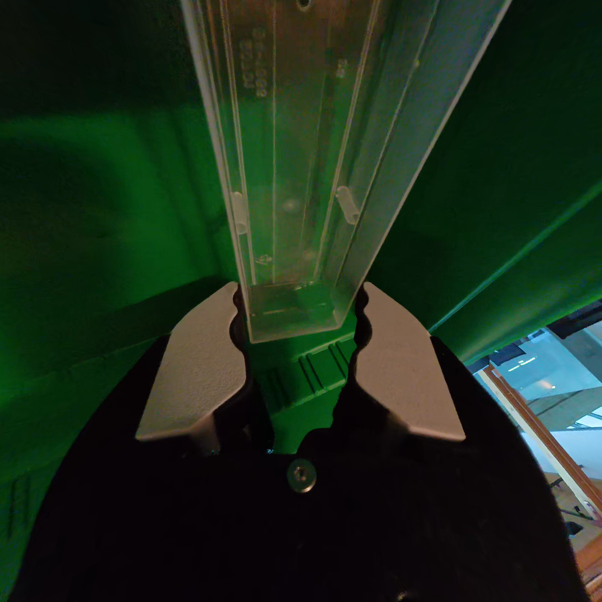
what is distance between the point at (438,262) and the green bin at (97,228)
In centimeters, please. Tell me briefly.
approx 15.0 cm
How much distance separates the camera from the green bin at (97,228), in centimeters? Answer in a sentence.
It's roughly 9.6 cm from the lens.
What distance separates the point at (551,362) from the camera, in centimeters? Answer in a sentence.
It's 415.2 cm away.
